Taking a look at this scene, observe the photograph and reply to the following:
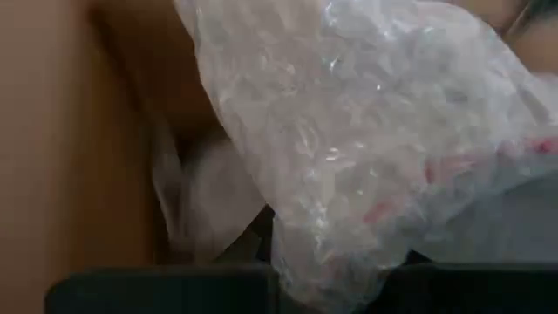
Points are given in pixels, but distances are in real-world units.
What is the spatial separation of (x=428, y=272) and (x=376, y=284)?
0.057 feet

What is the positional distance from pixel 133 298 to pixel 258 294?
0.016 meters

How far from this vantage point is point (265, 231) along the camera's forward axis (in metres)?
0.072

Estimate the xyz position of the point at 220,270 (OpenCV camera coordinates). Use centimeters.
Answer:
(-0.7, 1.4, 3.4)

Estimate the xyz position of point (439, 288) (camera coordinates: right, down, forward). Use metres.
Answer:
(0.021, 0.017, 0.036)

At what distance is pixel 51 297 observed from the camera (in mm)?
35

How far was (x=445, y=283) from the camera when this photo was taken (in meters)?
0.036

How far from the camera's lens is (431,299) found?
0.124 feet

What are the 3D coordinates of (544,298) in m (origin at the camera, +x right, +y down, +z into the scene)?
(0.033, 0.018, 0.035)

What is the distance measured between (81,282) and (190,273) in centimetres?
1.4

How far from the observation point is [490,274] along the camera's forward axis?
0.035 metres

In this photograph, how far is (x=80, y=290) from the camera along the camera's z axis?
0.035 m

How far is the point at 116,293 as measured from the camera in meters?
0.035

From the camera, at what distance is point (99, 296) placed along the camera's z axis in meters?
0.035

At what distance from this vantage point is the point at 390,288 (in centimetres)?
4.8

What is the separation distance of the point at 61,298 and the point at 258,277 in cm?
2.5
